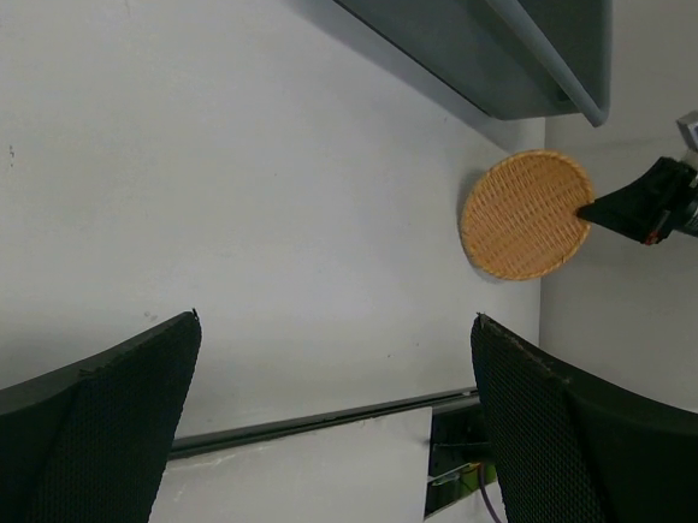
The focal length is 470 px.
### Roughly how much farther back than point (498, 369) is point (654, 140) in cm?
~64.7 cm

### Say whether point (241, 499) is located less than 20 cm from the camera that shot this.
no

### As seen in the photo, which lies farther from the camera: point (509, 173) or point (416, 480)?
point (509, 173)

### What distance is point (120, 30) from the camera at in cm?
~29.4 cm

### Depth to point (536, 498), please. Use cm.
~9.2 cm

